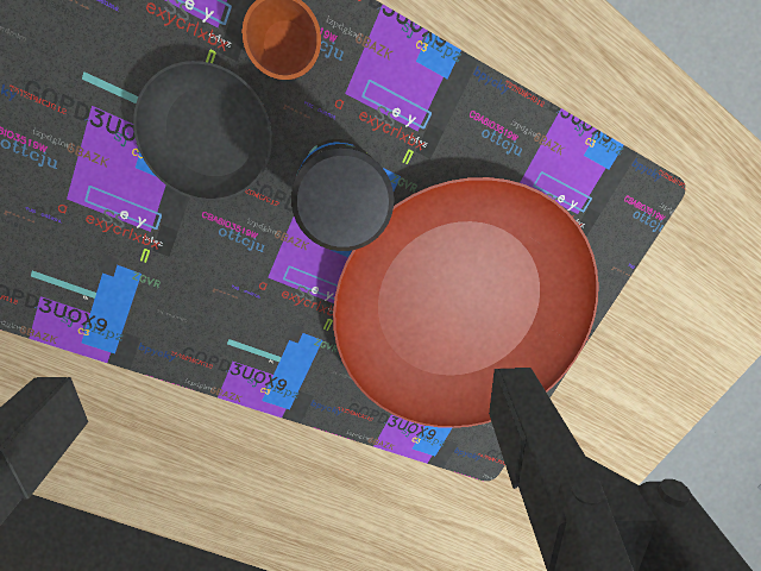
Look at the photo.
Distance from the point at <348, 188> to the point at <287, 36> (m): 0.162
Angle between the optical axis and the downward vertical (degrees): 21
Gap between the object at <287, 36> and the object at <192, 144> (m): 0.015
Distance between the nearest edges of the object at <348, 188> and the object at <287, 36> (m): 0.050
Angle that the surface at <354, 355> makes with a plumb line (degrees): 51
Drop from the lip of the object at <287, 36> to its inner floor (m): 0.041
